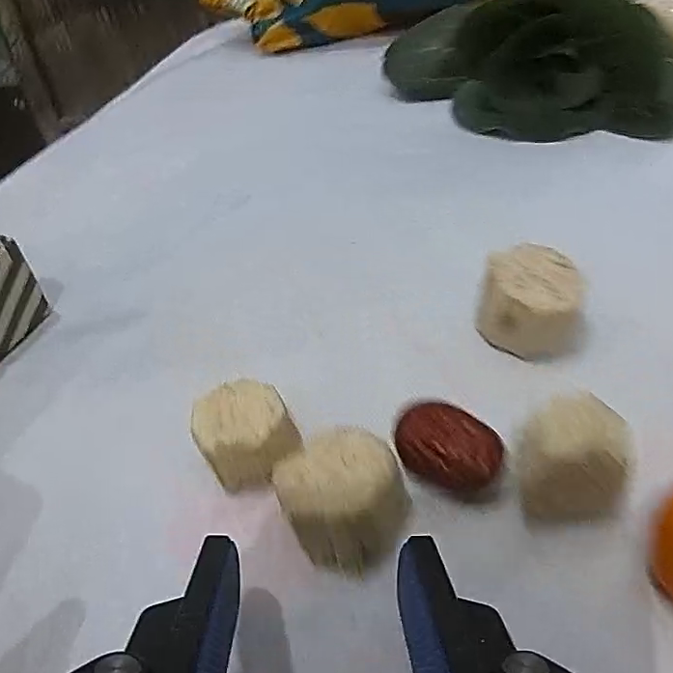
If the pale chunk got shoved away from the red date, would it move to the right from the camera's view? No
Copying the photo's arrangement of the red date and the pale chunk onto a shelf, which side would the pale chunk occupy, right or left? Left
